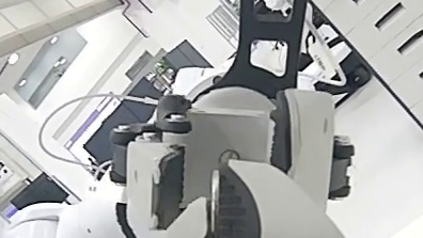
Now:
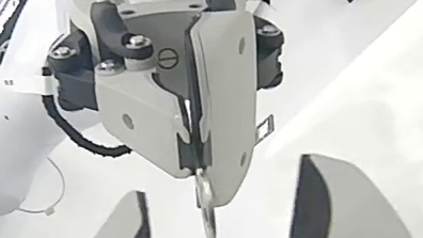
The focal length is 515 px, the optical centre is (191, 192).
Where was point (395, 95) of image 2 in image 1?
out of view
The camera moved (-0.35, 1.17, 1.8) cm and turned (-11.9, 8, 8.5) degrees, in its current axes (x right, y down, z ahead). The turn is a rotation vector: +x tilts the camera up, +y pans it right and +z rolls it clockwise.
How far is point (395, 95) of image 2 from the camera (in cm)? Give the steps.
Same point in image 1: out of view, so can't triangulate
Depth: about 41.4 cm
